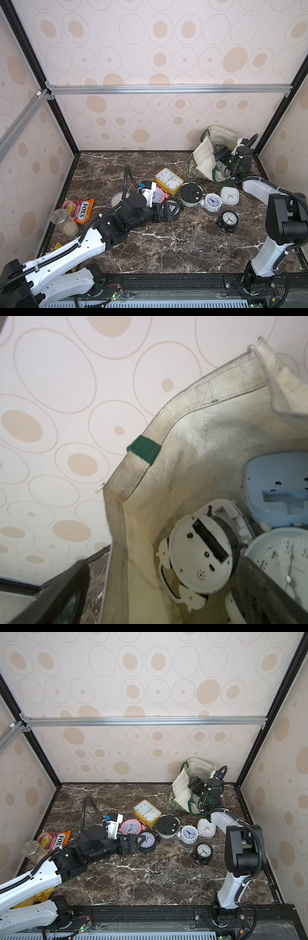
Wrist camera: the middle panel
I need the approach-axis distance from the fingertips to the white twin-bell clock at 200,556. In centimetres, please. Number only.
8.7
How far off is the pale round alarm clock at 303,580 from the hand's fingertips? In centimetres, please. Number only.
15.2
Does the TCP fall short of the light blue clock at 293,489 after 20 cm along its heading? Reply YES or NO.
NO
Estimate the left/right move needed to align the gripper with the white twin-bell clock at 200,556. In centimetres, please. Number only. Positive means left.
-4.6
